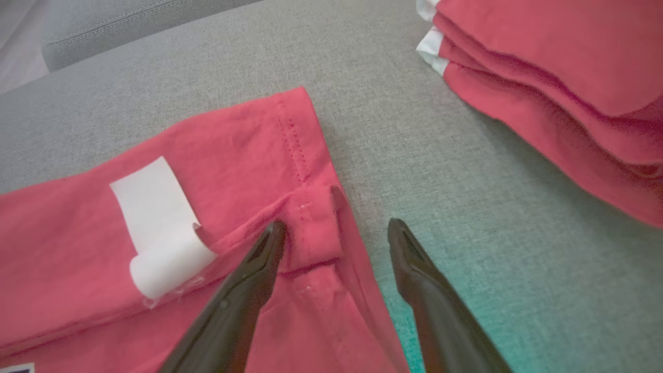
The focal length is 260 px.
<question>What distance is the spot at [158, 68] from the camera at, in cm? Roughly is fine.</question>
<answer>Roughly 19 centimetres.</answer>
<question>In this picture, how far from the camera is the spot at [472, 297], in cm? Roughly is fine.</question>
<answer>Roughly 10 centimetres.</answer>
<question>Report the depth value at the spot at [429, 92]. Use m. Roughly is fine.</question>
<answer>Roughly 0.14 metres.</answer>
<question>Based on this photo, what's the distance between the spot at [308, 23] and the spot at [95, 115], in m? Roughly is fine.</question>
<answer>Roughly 0.17 metres.</answer>
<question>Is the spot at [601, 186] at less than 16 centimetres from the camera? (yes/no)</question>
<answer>Yes.</answer>
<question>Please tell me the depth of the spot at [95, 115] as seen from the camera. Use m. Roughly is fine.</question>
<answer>Roughly 0.17 metres.</answer>
